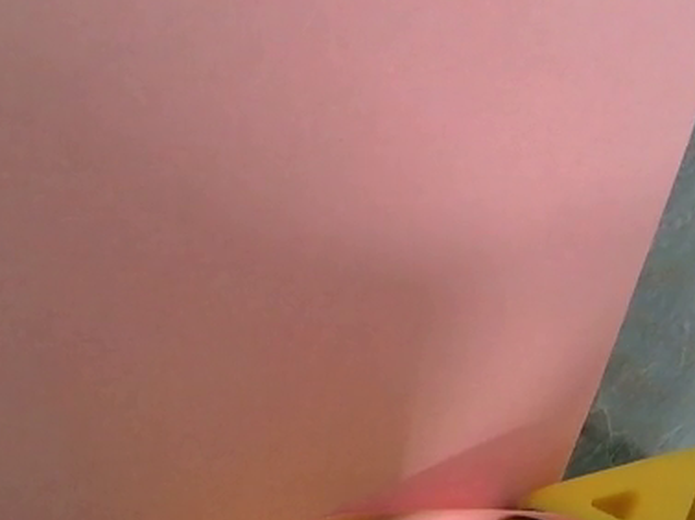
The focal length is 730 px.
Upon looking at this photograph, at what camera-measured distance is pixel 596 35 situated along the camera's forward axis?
7.9 cm

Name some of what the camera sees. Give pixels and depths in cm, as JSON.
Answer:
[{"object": "sheet", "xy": [220, 183], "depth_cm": 5.6}]

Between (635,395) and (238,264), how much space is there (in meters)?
0.096

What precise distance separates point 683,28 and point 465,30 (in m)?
0.041

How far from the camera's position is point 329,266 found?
6.6cm

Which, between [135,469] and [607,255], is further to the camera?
[607,255]

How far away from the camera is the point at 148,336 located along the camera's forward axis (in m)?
0.057

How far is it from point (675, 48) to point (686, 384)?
80mm

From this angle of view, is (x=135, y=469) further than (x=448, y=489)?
No

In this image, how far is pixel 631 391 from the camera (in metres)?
0.128

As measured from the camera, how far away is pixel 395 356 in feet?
0.252

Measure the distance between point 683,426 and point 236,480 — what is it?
120mm

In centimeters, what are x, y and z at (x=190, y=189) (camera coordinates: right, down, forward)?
(-1.2, -0.5, 5.4)

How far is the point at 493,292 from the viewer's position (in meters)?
0.083

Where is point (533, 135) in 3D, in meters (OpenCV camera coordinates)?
(0.020, -0.013, 0.078)

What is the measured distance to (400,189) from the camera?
0.068m

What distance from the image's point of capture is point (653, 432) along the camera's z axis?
0.143 meters
